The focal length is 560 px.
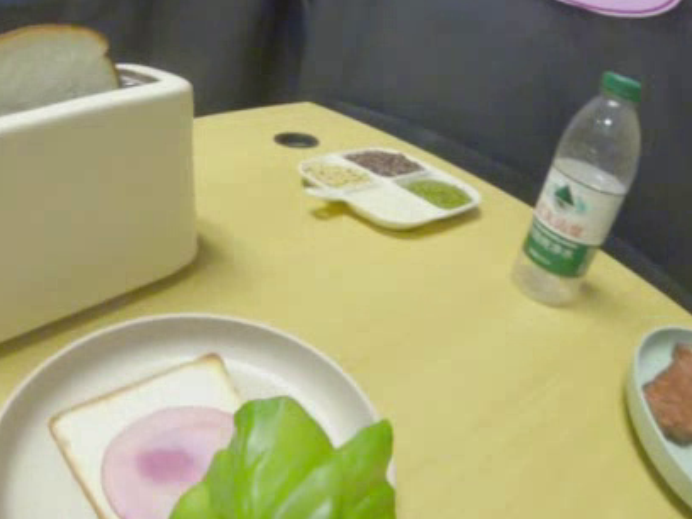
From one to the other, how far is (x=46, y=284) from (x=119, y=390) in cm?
10.4

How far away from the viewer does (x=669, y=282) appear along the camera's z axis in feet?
1.984

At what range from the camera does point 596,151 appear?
37.7cm

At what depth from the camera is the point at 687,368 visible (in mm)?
390

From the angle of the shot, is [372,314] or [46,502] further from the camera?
[372,314]

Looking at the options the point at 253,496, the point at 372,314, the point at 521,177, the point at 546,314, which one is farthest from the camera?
the point at 521,177

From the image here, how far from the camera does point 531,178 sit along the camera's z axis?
28.07 inches

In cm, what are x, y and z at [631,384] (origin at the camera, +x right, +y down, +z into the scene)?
(20.7, 8.7, 35.3)

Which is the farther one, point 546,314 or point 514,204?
point 514,204

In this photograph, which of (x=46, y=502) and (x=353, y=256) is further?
(x=353, y=256)

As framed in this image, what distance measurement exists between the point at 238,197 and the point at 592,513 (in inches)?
16.66

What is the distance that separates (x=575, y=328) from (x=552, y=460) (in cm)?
16.0

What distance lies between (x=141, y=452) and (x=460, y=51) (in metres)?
0.695

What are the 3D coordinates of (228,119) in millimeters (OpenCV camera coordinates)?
(-150, -226, 729)

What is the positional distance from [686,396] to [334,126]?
0.568 metres

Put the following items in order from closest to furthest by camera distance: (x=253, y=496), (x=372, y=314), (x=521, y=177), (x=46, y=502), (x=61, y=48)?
(x=253, y=496), (x=46, y=502), (x=61, y=48), (x=372, y=314), (x=521, y=177)

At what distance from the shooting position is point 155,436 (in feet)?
0.798

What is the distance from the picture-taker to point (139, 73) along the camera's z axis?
33.7cm

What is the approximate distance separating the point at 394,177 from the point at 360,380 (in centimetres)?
30.0

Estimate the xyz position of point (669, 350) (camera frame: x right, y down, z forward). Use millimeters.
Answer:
(277, 67, 414)

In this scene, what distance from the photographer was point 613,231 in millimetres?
650

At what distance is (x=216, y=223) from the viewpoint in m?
0.480

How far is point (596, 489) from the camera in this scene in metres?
0.295
